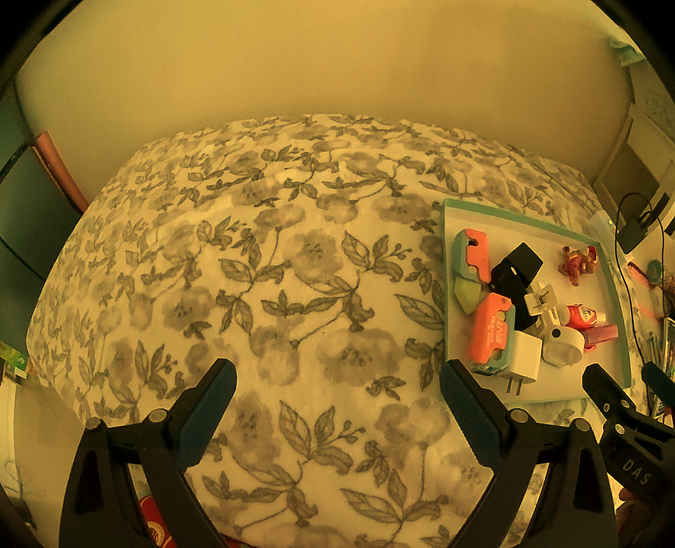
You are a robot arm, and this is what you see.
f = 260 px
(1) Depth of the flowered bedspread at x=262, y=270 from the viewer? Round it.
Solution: about 29 centimeters
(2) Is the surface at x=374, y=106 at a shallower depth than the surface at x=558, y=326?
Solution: nope
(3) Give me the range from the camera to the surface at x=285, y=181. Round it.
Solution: about 36 centimeters
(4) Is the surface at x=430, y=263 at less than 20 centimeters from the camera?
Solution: nope
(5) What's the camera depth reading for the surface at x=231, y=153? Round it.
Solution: about 43 centimeters
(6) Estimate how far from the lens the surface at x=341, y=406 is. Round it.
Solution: about 21 centimeters
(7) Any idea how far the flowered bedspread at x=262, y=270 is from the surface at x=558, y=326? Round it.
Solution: about 33 centimeters
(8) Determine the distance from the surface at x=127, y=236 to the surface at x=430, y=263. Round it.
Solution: about 49 centimeters
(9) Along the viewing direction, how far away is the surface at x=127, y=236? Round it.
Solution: about 35 centimeters
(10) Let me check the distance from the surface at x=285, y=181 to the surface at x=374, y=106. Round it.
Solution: about 31 centimeters
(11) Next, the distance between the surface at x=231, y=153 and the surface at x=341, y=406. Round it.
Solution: about 48 centimeters
